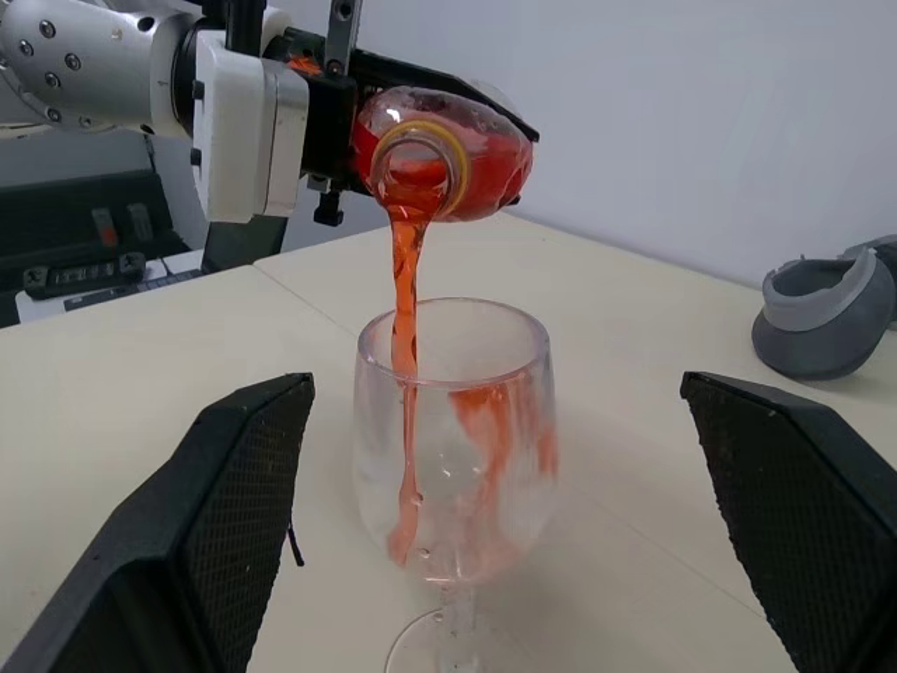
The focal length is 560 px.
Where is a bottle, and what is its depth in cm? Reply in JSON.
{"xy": [437, 153], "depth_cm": 17.4}
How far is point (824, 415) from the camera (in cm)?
7.3
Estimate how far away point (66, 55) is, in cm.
20.7
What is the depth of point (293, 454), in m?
0.09
